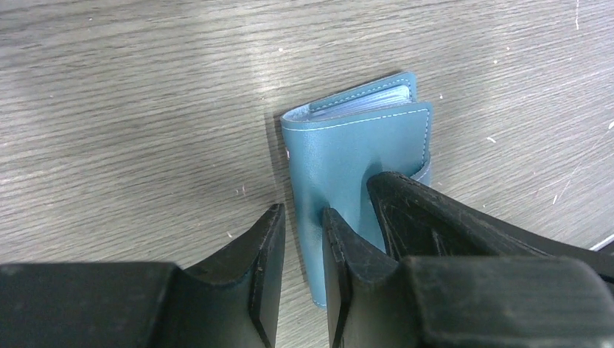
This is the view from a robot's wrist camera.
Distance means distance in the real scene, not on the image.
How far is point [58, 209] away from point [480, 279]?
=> 13.7 centimeters
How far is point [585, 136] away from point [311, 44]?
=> 26.8 centimeters
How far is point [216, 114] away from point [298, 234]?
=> 7.6 centimeters
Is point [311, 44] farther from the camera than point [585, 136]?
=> no
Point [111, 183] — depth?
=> 12.0 centimeters
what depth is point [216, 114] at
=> 12.9 centimeters
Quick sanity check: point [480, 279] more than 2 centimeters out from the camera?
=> yes
